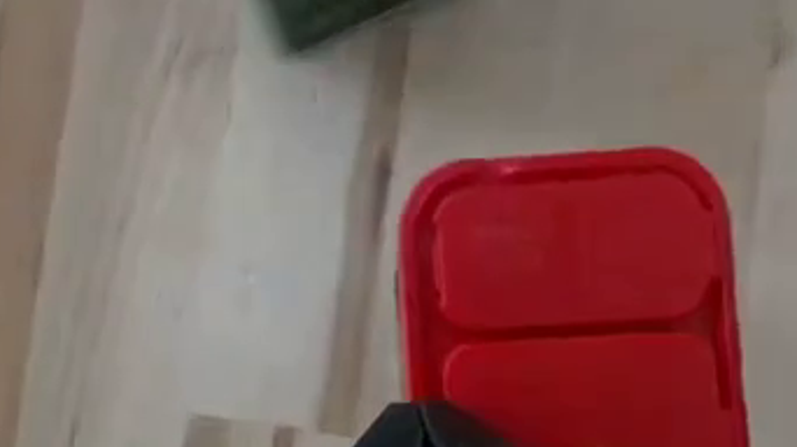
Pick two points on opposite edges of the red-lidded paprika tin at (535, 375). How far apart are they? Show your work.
Physical size ≈ 4.9 cm
Endpoints: (406, 384), (743, 362)
Apparent size = √((743 − 406)² + (384 − 362)²) = 338 px
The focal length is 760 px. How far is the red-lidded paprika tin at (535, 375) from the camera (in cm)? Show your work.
Depth = focal length × physical size ÷ apparent size = 760 × 4.9 ÷ 338 = 11.0 cm
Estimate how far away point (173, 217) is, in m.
0.19
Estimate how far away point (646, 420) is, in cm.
10.7
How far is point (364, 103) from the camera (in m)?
0.19
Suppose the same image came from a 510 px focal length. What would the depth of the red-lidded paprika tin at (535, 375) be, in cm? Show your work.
Depth = focal length × physical size ÷ apparent size = 510 × 4.9 ÷ 338 = 7.4 cm
